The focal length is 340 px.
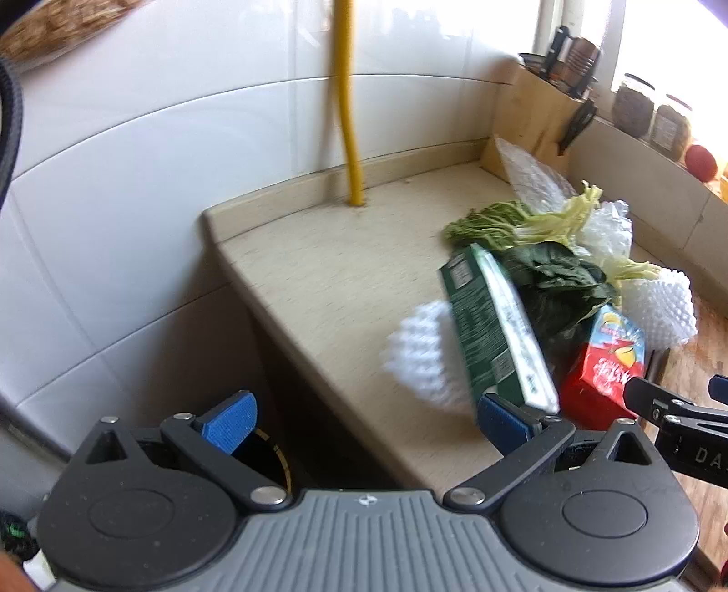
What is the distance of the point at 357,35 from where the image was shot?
299mm

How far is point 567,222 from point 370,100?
28.6 centimetres

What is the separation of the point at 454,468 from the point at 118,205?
0.374 m

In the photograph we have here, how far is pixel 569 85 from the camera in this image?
0.341 metres

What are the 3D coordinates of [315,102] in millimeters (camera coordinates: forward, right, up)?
(337, -59, 249)

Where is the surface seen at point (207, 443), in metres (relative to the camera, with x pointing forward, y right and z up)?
(0.077, -0.041, -0.033)

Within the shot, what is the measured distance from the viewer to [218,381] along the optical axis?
1.665 ft

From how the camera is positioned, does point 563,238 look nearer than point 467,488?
No

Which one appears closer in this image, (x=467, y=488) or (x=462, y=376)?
(x=467, y=488)

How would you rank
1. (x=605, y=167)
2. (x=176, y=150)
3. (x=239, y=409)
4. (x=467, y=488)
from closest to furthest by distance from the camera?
(x=467, y=488) < (x=239, y=409) < (x=176, y=150) < (x=605, y=167)

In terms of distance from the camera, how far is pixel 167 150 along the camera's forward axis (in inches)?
10.36

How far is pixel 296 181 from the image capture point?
38.6 centimetres

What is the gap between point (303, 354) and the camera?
0.264 metres

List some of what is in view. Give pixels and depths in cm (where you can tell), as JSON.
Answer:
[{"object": "white foam net", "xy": [423, 355]}, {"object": "yellow pipe", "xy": [351, 137], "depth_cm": 37.1}, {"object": "beige counter", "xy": [346, 283], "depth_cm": 31.9}]

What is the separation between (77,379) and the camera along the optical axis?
31.6 cm

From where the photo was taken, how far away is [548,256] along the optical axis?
27.8cm

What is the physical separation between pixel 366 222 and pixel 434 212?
9.5cm

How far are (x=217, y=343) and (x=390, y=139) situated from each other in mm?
388
